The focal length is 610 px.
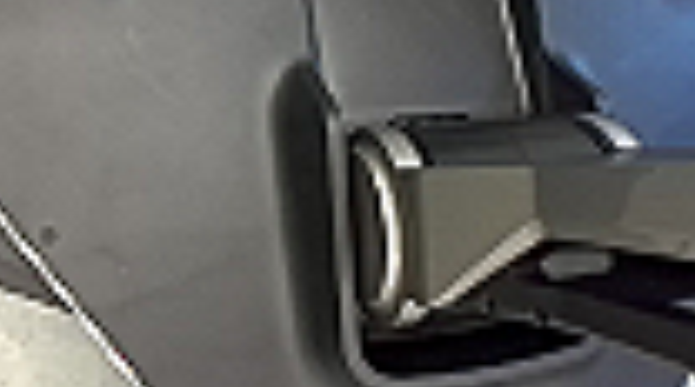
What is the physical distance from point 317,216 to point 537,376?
0.214 m

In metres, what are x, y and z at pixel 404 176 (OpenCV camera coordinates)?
(0.031, -0.009, 0.341)

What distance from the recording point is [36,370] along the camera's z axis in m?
0.656

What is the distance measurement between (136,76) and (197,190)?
0.083 metres

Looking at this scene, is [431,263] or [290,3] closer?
[431,263]

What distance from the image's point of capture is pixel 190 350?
14.83 inches

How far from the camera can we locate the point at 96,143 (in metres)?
0.375

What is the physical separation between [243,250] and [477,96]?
236 mm

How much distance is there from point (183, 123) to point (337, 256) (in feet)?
0.434

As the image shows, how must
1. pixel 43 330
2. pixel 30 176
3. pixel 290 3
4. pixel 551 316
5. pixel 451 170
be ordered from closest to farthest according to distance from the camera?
pixel 551 316 → pixel 451 170 → pixel 30 176 → pixel 290 3 → pixel 43 330

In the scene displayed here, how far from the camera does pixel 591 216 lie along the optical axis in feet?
0.786

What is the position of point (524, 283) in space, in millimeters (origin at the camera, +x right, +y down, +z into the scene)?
(83, 42, 290)

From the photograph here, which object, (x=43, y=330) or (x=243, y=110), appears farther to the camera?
(x=43, y=330)

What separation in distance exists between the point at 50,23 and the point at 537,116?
1.043 feet

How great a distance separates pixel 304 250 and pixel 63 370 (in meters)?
0.418

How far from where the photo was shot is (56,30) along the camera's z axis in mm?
374

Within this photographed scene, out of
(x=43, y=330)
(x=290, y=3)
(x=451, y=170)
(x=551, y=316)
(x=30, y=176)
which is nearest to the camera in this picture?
(x=551, y=316)

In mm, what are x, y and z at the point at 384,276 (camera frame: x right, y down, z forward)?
(21, 48, 350)

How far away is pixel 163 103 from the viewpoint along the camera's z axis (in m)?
0.388

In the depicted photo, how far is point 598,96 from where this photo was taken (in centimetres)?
46.8

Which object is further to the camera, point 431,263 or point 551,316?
point 431,263

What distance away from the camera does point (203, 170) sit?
0.390 m

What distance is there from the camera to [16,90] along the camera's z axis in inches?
14.35
